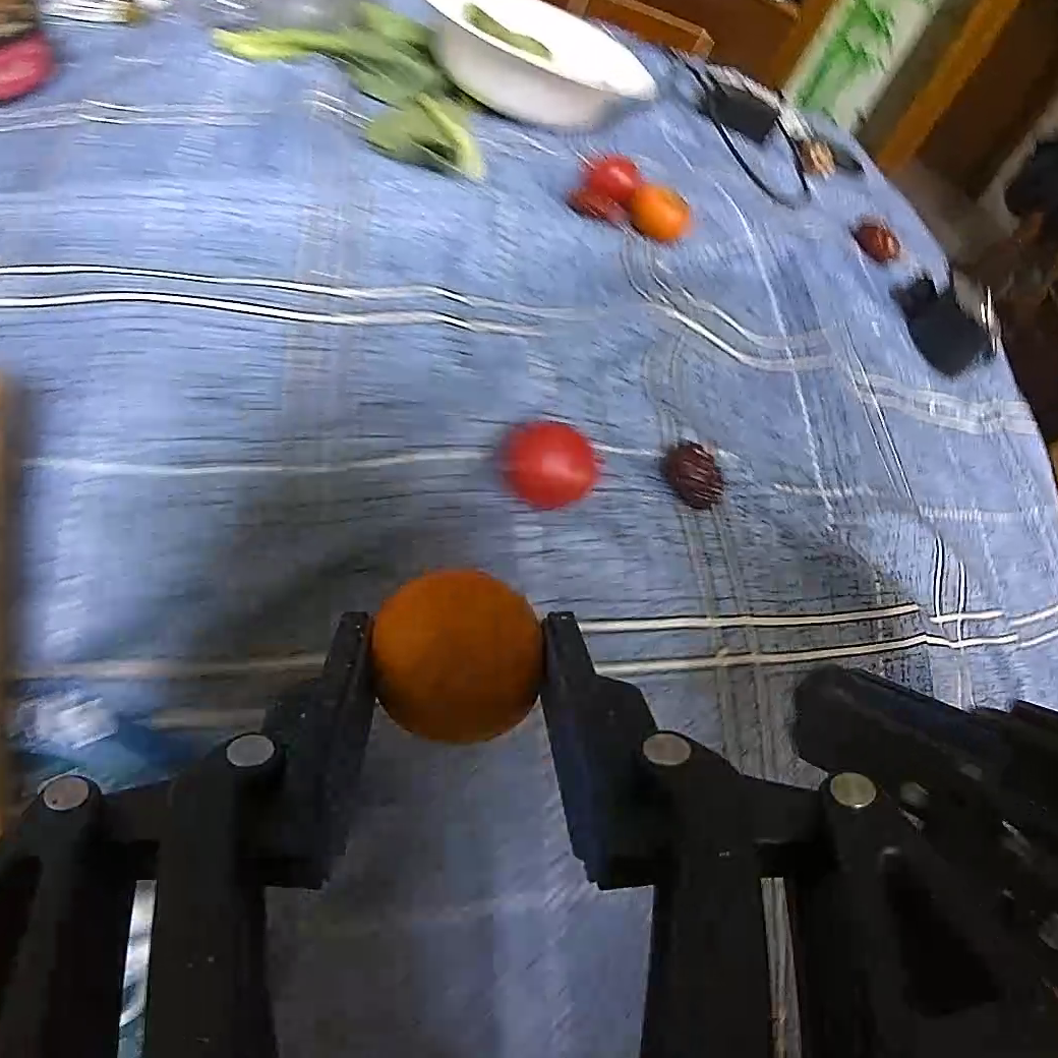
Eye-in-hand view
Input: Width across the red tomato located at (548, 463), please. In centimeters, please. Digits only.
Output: 3.4
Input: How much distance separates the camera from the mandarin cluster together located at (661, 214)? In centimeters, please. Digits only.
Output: 30.1
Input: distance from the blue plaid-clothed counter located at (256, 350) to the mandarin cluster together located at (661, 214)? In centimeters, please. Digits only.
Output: 22.0
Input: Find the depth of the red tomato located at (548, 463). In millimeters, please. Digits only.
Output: 197
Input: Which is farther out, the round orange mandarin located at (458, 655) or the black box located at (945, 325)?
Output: black box
